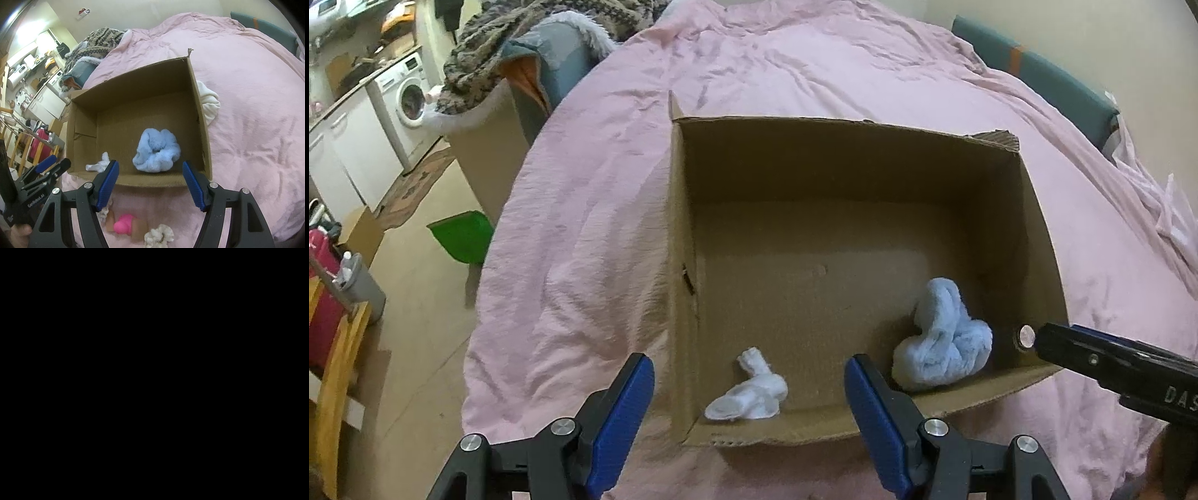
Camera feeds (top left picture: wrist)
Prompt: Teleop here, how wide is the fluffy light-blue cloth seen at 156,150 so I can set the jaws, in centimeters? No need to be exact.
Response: Looks like 7 centimeters.

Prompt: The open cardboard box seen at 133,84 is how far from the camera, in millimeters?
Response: I'd say 218 millimeters.

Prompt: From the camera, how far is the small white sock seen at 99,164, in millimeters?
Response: Maybe 254 millimeters.

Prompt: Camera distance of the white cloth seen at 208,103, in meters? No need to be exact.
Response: Around 0.23 meters.

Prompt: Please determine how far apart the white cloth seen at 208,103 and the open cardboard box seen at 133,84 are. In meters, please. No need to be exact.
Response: About 0.17 meters.

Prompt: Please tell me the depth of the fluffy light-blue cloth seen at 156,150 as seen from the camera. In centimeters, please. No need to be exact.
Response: Somewhere near 20 centimeters.

